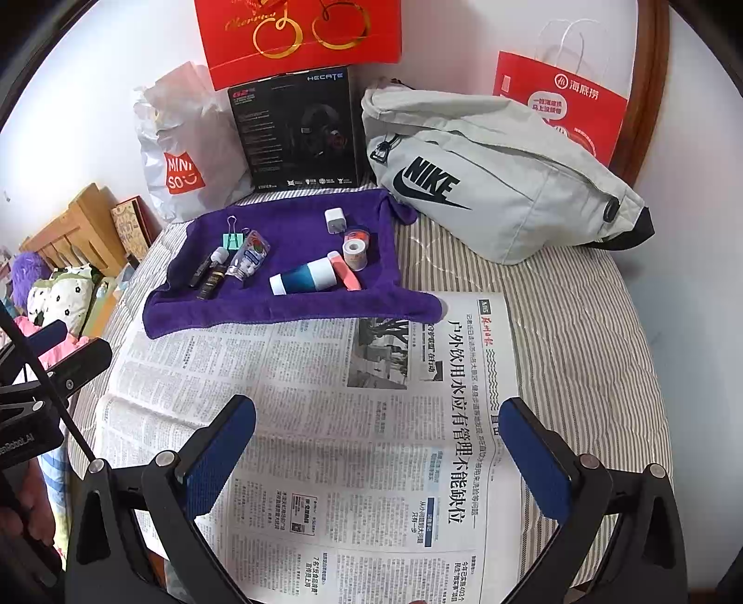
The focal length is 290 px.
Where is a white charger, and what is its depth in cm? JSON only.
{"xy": [335, 220], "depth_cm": 39.0}
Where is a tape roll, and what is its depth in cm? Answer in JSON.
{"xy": [355, 253], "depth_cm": 33.9}
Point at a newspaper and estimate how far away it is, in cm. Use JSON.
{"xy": [352, 441], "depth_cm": 23.7}
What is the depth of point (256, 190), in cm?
49.8
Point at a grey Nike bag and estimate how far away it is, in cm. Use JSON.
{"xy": [488, 171], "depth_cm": 29.3}
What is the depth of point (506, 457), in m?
0.223
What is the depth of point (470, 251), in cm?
38.6
